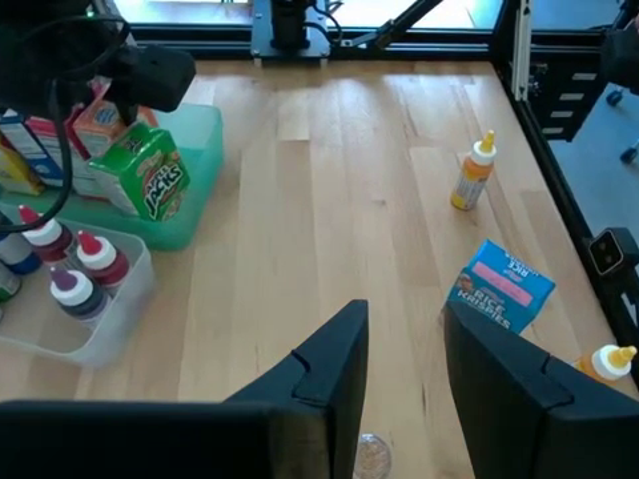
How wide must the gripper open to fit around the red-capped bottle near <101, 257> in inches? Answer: 1.2 in.
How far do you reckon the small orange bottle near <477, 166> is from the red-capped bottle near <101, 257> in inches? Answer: 15.8 in.
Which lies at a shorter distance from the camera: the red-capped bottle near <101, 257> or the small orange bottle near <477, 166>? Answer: The red-capped bottle.
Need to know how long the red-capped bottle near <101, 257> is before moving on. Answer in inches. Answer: 2.2 in.
